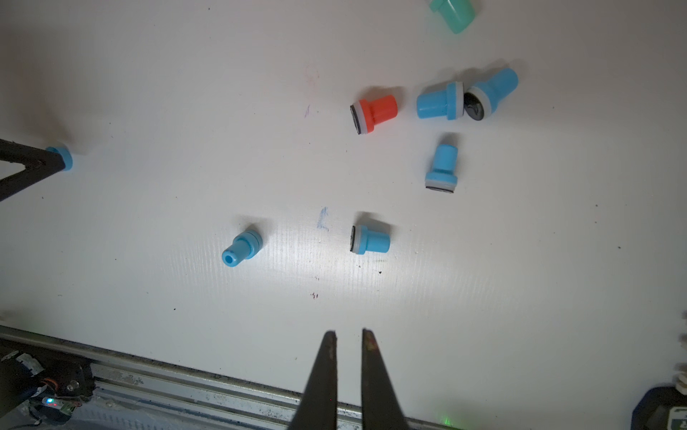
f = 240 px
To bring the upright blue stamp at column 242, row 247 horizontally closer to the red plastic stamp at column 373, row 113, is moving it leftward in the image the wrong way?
yes

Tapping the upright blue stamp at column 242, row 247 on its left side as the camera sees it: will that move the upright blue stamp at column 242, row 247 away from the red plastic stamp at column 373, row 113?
no

